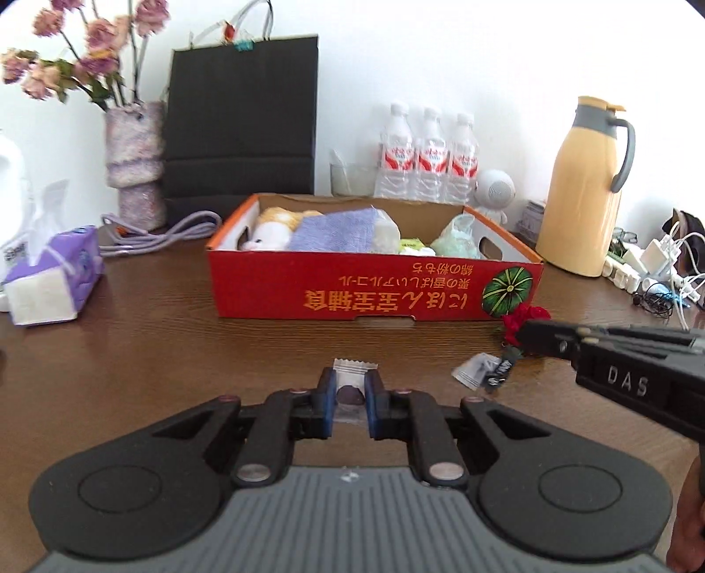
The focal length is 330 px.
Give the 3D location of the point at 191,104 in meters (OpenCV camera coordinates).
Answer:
(-0.257, -0.306, 0.417)

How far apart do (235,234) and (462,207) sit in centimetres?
34.4

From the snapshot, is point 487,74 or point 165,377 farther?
point 487,74

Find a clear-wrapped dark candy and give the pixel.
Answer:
(351, 390)

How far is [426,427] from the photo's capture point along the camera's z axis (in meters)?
0.078

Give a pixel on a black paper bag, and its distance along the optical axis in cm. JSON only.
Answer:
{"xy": [242, 119], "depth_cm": 43.8}

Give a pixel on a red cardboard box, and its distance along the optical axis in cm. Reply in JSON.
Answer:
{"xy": [374, 287], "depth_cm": 29.4}

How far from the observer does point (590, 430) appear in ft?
0.636

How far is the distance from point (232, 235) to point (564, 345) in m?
0.320

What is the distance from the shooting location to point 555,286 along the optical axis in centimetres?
42.3

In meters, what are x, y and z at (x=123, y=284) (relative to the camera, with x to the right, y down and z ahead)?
(-0.288, -0.013, 0.345)

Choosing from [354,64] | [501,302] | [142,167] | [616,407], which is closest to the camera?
[616,407]

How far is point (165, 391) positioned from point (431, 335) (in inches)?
9.30

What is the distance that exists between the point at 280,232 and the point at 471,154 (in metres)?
0.389

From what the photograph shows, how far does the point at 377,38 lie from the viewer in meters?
0.467

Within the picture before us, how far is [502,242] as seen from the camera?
38.2 centimetres

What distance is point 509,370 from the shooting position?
250 mm

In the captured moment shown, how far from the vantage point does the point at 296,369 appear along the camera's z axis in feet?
0.824

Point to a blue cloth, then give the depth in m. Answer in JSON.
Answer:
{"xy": [335, 229], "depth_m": 0.380}

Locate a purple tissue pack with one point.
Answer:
[53,278]

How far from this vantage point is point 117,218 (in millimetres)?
444

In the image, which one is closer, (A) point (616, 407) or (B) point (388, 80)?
(A) point (616, 407)

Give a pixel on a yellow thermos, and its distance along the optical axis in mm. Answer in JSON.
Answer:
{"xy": [586, 185], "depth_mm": 414}
